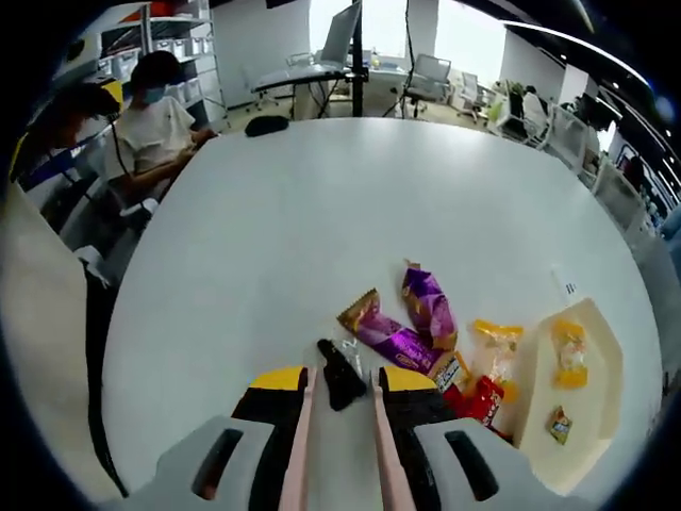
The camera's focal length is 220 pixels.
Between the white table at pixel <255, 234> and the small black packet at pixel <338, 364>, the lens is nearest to the small black packet.
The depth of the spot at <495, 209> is 10.3in.
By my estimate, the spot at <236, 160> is 13.2in from the camera.
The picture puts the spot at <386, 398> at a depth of 3.0in.
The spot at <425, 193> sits 10.7in from the camera.
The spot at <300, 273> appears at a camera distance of 7.9in.
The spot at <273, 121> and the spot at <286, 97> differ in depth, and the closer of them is the spot at <273, 121>.
